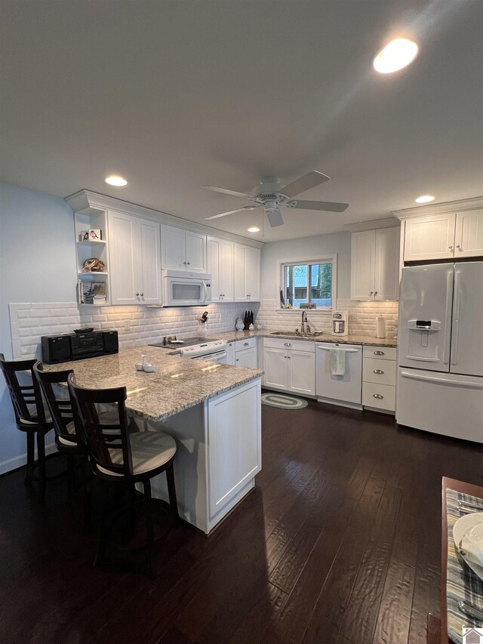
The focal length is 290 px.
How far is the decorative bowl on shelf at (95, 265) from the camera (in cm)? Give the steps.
Edge pixels: (82, 265), (105, 265)
Real size ≈ 22.5 cm
Size in the image = 105 - 82 = 23 px
Depth = focal length * real size / size in the image = 290 * 22.5 / 23 = 283.7 cm
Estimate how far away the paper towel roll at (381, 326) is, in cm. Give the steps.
Edge pixels: (381, 315), (381, 338)
Real size ≈ 32.3 cm
Size in the image = 338 - 315 = 23 px
Depth = focal length * real size / size in the image = 290 * 32.3 / 23 = 407.3 cm
